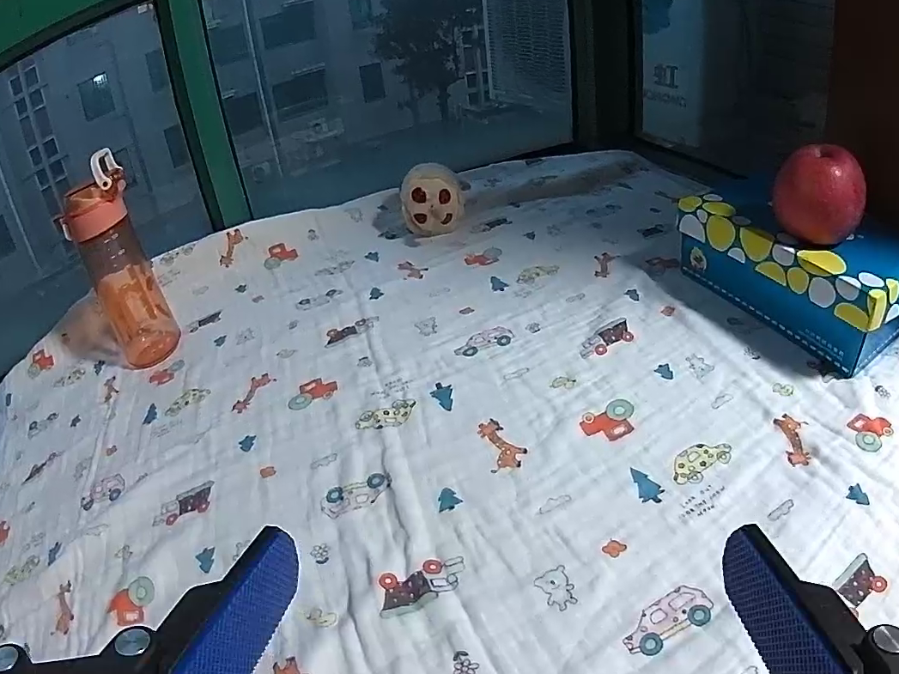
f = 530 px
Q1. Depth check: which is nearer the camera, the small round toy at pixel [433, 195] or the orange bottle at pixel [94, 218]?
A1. the orange bottle

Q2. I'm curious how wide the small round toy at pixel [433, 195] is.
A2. 73 mm

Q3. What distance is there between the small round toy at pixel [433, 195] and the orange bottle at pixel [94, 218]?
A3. 383 mm

